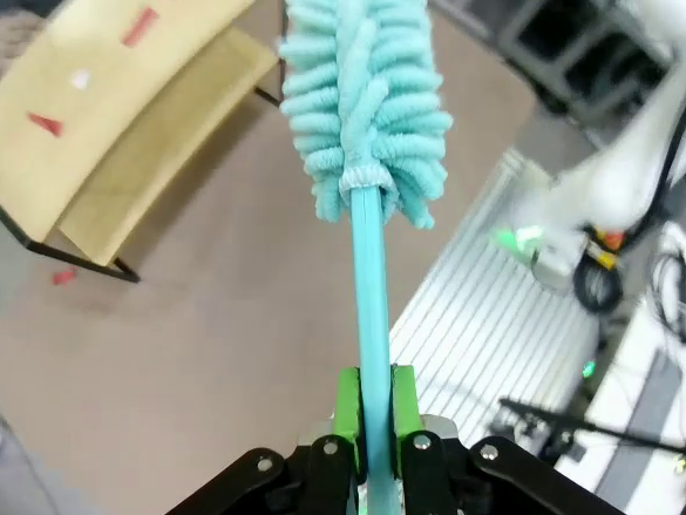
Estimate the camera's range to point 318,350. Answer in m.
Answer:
I'd say 0.697 metres.
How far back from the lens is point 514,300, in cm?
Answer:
It's roughly 92.0 centimetres from the lens.
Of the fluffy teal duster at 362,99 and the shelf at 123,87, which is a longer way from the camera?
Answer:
The shelf lies farther out.
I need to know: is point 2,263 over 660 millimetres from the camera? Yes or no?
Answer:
yes
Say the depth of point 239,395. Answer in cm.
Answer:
Maybe 66.7 centimetres.
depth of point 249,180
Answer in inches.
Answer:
28.3 inches from the camera.
